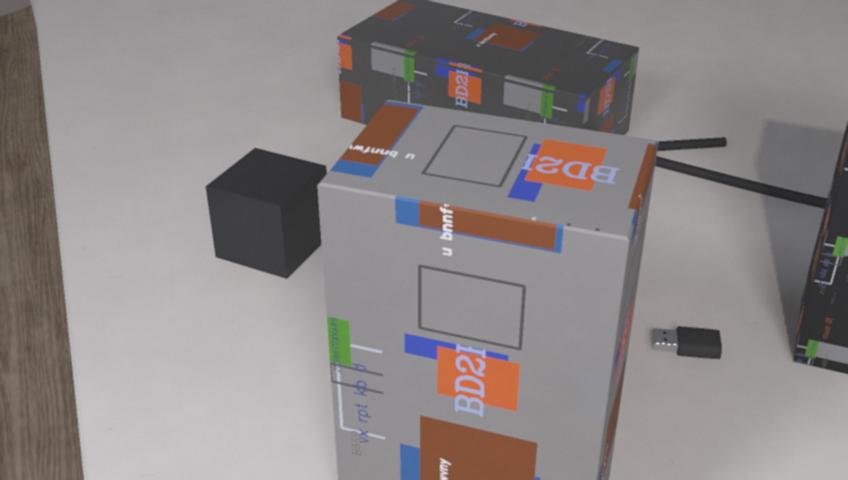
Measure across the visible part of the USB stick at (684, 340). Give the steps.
Real size ≈ 3.3 cm
Opposite edges: (652, 338), (721, 344)
Size in the image = √((721 - 652)² + (344 - 338)²) = 69 px
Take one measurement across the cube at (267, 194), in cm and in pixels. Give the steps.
Real size ≈ 6.6 cm
Opposite edges: (250, 267), (278, 154)
Size in the image = √((278 - 250)² + (267 - 154)²) = 116 px
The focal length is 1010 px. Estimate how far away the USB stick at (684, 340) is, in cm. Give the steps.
Distance = focal length × real size / size in the image = 1010 × 3.3 / 69 = 48.3 cm
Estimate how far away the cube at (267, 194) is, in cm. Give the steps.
Distance = focal length × real size / size in the image = 1010 × 6.6 / 116 = 57.5 cm
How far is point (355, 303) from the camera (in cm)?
34.6
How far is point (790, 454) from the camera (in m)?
0.451
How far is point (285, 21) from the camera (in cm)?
86.8
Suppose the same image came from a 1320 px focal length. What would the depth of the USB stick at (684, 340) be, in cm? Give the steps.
Distance = focal length × real size / size in the image = 1320 × 3.3 / 69 = 63.1 cm
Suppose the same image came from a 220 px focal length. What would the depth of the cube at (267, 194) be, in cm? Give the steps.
Distance = focal length × real size / size in the image = 220 × 6.6 / 116 = 12.5 cm
